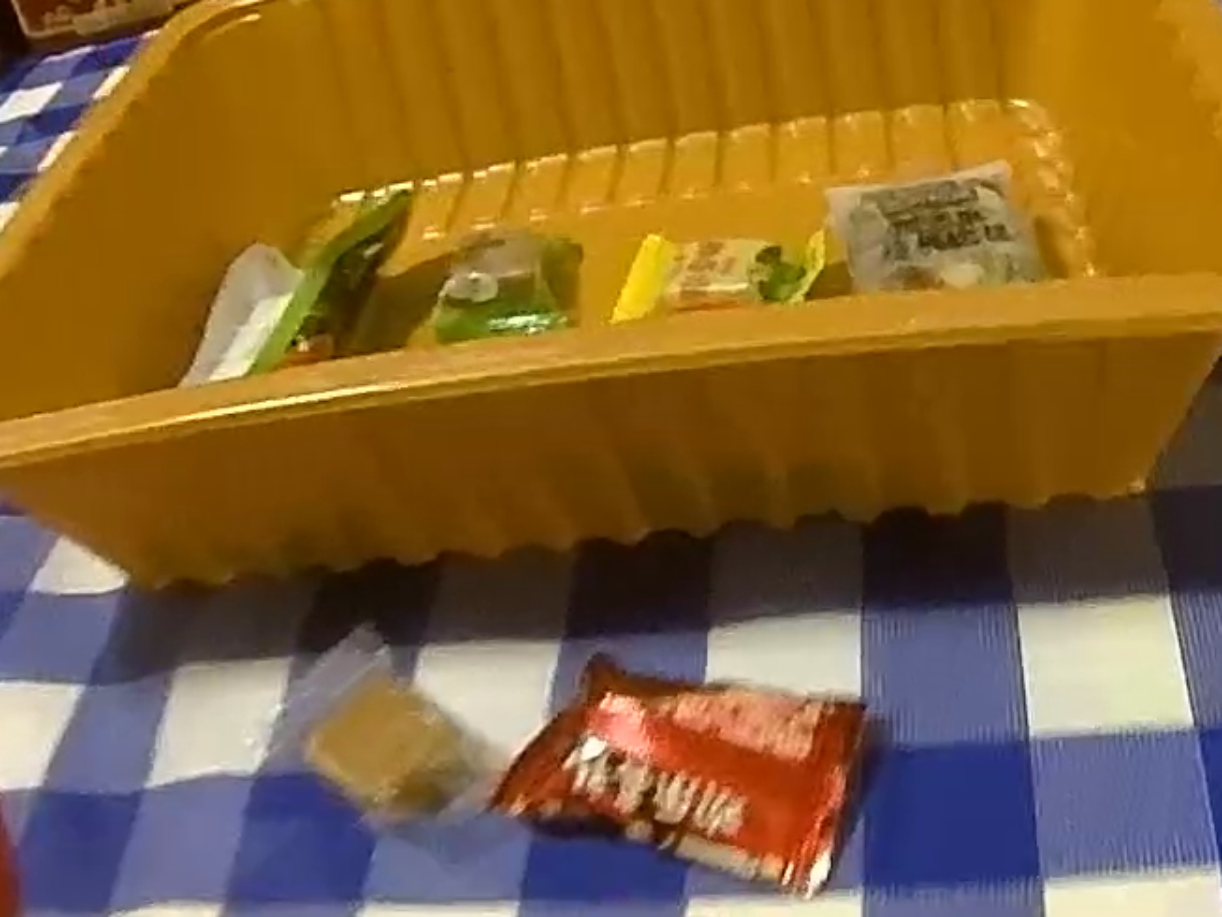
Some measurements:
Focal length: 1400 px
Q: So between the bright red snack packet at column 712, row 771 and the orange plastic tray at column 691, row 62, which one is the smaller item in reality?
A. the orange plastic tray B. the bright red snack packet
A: B
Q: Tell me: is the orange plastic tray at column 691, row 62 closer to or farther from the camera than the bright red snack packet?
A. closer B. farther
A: B
